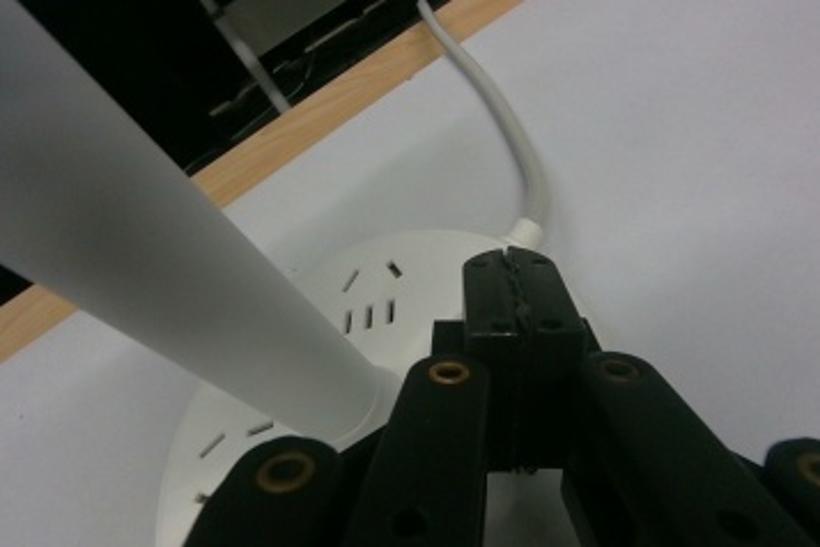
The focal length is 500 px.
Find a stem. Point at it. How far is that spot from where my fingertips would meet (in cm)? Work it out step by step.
Where the fingertips would meet: pixel (499, 309), depth ~ 11.4 cm
Stem: pixel (118, 242), depth ~ 6.1 cm
Forward = object depth - fingertip depth = 6.1 - 11.4 = -5.3 cm
Right of the fingertips ~ -5.1 cm
Down from the fingertips ~ -1.2 cm
Total distance = sqrt(forward**2 + right**2 + down**2) = sqrt((-5.3)**2 + (-5.1)**2 + (-1.2)**2) = 7.5 cm
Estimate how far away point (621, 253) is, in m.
0.16
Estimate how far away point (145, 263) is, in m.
0.06
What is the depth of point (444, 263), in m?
0.14
